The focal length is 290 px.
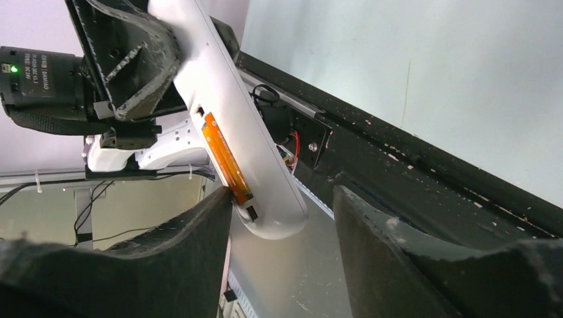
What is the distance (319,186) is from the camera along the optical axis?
445mm

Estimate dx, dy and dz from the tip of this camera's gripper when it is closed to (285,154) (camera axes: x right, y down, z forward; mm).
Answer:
(4, -28, 349)

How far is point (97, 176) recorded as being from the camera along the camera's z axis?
47.3 centimetres

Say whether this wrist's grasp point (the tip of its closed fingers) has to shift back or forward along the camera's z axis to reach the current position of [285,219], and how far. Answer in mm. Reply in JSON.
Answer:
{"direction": "back", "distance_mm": 20}

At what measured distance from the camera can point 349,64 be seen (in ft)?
1.288

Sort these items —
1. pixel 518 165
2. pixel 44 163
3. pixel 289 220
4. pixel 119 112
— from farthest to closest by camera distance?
1. pixel 44 163
2. pixel 518 165
3. pixel 119 112
4. pixel 289 220

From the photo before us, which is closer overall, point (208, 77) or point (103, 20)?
point (208, 77)

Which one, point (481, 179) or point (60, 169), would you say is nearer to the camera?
point (481, 179)

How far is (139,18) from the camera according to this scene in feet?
0.441

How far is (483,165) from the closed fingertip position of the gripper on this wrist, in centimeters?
22.4

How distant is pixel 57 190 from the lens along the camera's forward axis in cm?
60.9

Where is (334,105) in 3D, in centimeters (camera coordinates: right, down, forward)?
(7.5, -8.2, 42.4)

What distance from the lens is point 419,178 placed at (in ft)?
1.047

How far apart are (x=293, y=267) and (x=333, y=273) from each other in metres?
0.101

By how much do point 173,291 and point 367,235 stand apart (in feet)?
0.190

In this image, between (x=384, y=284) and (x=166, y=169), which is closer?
(x=384, y=284)

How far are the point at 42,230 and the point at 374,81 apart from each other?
29.53 inches

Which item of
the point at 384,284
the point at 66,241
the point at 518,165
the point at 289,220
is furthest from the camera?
the point at 66,241

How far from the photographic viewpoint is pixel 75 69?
0.809 ft

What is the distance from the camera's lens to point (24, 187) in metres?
0.574

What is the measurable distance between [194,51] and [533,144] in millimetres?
275

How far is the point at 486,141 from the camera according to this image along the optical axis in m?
0.265

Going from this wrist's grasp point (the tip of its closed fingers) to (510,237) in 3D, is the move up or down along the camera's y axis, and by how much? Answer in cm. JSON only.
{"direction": "down", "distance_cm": 5.2}

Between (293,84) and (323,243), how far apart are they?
27.1cm

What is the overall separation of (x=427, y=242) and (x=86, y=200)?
0.759 metres

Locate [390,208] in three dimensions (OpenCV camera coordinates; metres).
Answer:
(0.130, 0.059, 0.348)

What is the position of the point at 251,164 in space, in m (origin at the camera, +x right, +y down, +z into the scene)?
(-0.015, 0.002, 0.130)
